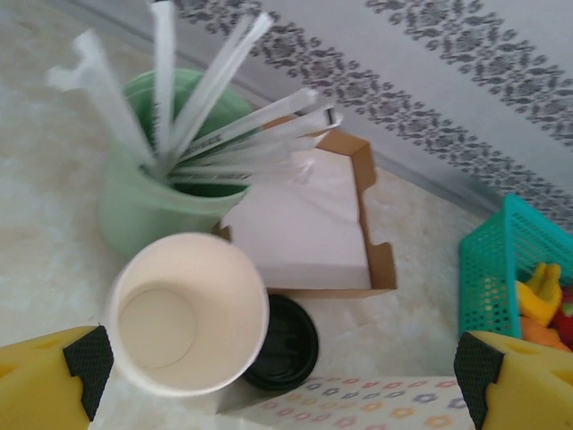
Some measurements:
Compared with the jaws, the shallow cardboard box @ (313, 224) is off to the right.
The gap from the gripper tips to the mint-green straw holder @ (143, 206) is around 6.8 inches.
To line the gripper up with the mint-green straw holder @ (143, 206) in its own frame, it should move 3.7 inches to the left and 1.0 inches down.
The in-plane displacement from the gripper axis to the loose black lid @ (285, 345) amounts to 0.1 inches to the right and 7.9 inches down.
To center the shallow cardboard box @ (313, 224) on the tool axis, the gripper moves 1.5 inches to the right and 5.1 inches down.
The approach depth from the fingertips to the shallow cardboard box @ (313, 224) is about 12.7 inches.
